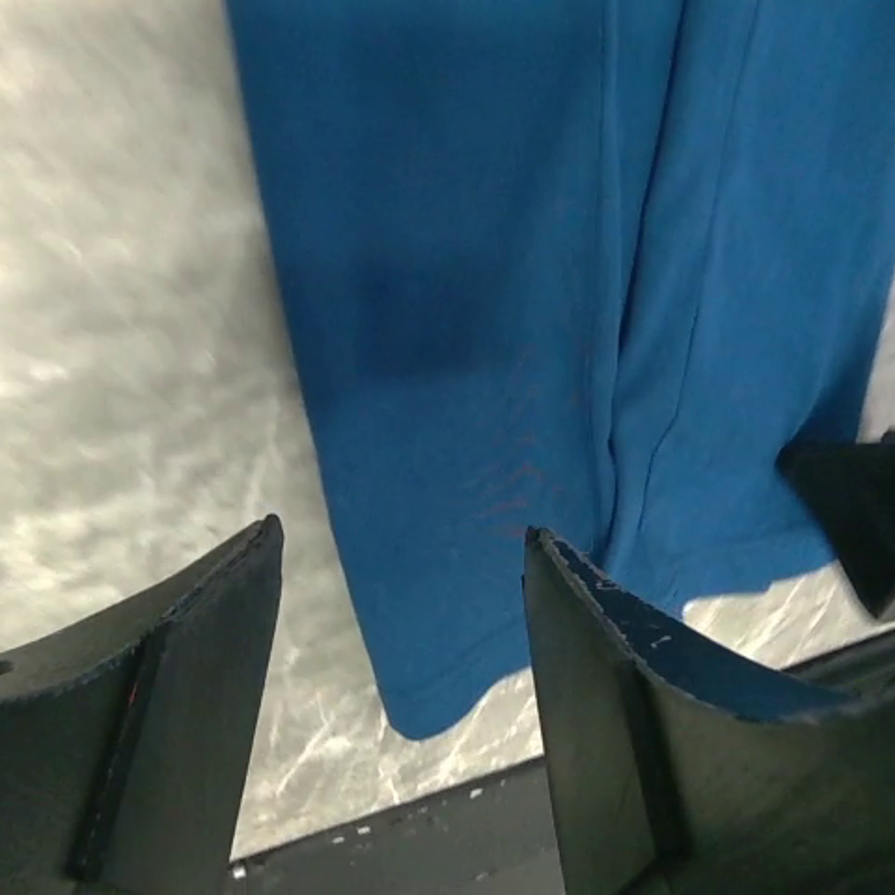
<question>Where does the navy fabric at (x=588, y=234) sit, left or right, with respect to the gripper?</question>
<answer>right</answer>
<question>Looking down the gripper's axis, how far ahead of the tips is the navy fabric at (x=588, y=234)?</question>
<answer>10.0 centimetres</answer>
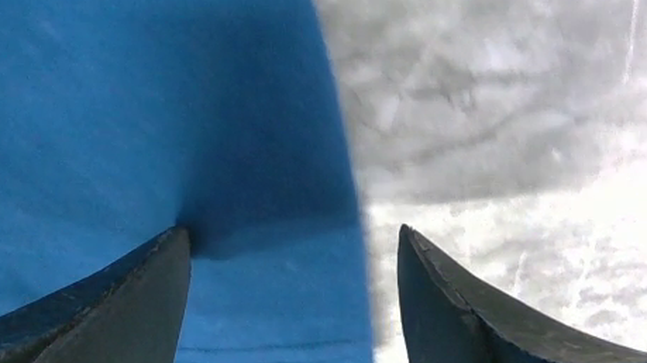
<question>Where does the navy fabric at (x=89, y=62) sit, left or right, with respect to the gripper?</question>
<answer>left</answer>
<question>Looking down the gripper's axis, how far ahead of the tips is the navy fabric at (x=89, y=62)?</question>
<answer>1.8 centimetres</answer>
